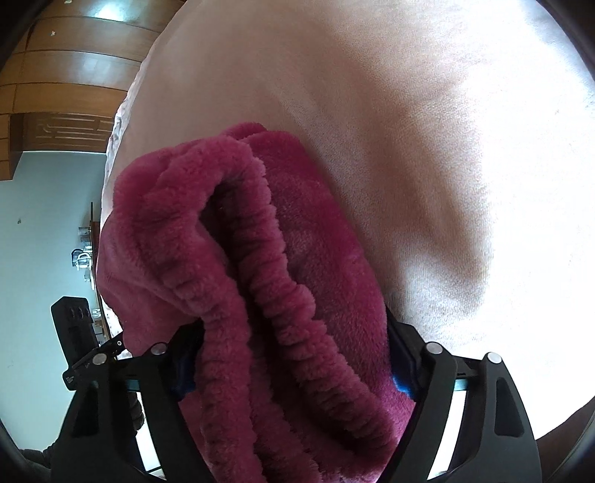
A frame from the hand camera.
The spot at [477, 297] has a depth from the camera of 8.2 cm.
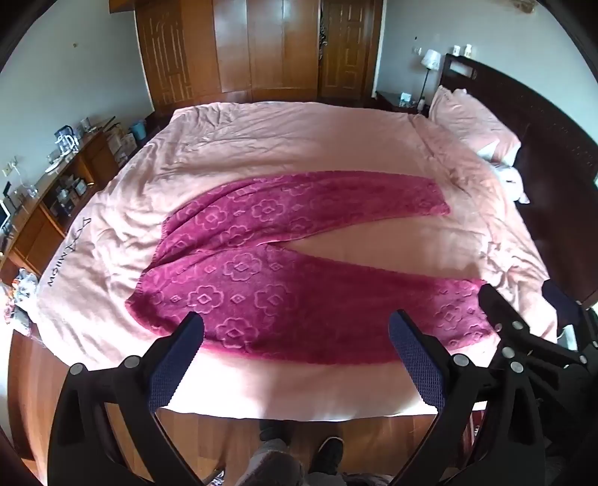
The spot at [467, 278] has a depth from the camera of 56.4 cm.
